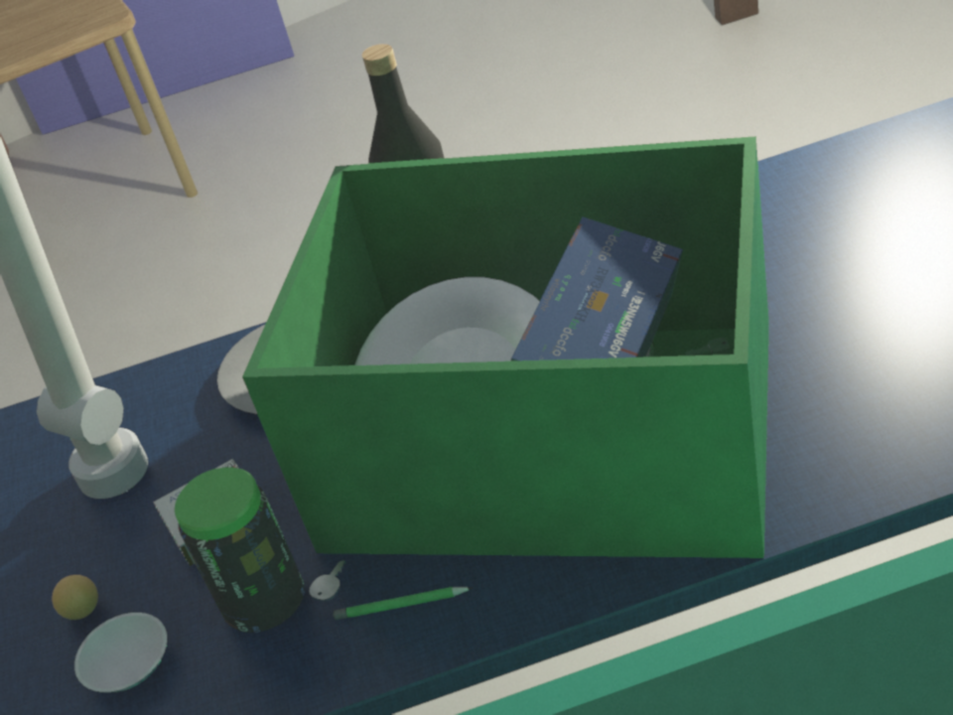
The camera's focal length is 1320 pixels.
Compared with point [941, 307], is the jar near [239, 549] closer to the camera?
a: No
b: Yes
b

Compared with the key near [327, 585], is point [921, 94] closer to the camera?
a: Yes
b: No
b

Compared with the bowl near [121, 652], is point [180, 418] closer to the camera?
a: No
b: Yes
a

